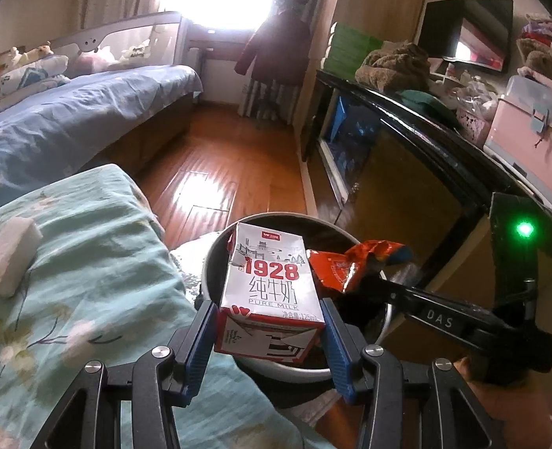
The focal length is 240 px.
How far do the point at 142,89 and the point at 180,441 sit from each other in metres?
1.159

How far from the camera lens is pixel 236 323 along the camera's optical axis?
0.094 m

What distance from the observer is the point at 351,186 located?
2.319 ft

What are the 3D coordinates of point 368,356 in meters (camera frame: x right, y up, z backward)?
(0.032, -0.045, -0.071)

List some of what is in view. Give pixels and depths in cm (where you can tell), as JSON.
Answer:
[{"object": "black cabinet", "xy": [422, 170], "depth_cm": 35.1}, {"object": "blue bed", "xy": [48, 131]}, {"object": "teal floral quilt", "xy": [87, 288], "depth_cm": 15.1}, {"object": "white block", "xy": [10, 257]}, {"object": "crumpled orange snack wrapper", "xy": [343, 269], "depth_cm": 19.8}, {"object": "round grey bin", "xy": [212, 255], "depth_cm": 23.4}]

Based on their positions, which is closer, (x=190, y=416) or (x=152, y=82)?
(x=190, y=416)

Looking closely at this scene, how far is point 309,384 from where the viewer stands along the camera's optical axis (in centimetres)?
17.6

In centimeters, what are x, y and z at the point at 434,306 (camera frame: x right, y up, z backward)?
(9.5, -4.6, -11.6)

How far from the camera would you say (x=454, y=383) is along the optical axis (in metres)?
0.050

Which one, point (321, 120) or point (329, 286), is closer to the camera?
point (329, 286)

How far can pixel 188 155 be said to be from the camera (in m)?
1.380

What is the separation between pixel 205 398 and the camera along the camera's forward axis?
0.391ft

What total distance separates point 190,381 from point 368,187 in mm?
555

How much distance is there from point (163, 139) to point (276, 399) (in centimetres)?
141.2

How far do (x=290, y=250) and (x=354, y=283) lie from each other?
7.5 cm

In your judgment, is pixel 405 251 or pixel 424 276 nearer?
pixel 405 251

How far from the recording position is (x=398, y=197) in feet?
1.380

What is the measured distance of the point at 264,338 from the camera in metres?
0.099
